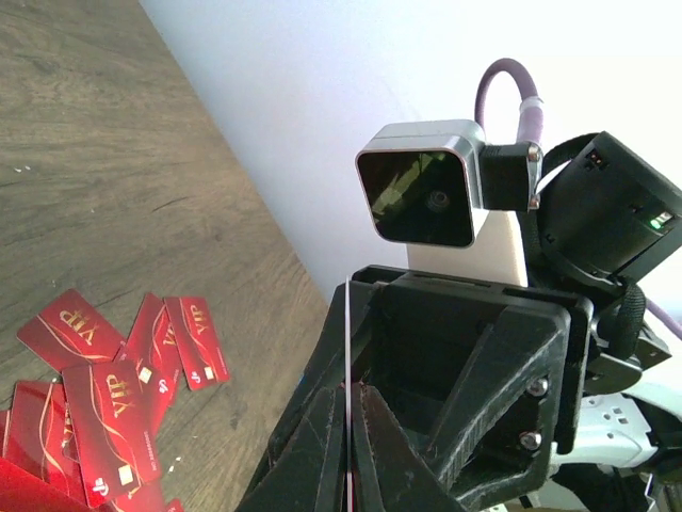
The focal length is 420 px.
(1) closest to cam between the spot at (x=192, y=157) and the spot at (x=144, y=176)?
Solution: spot at (x=144, y=176)
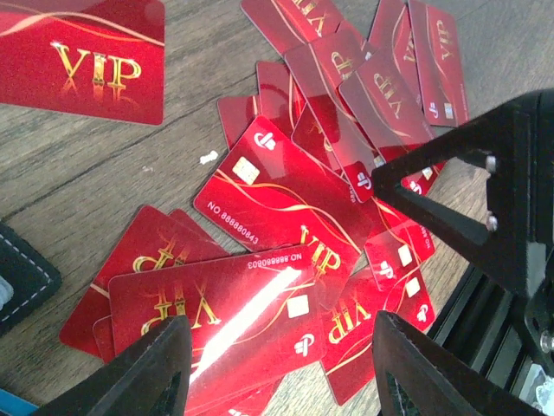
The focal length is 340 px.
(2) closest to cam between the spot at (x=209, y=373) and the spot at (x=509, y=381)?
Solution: spot at (x=209, y=373)
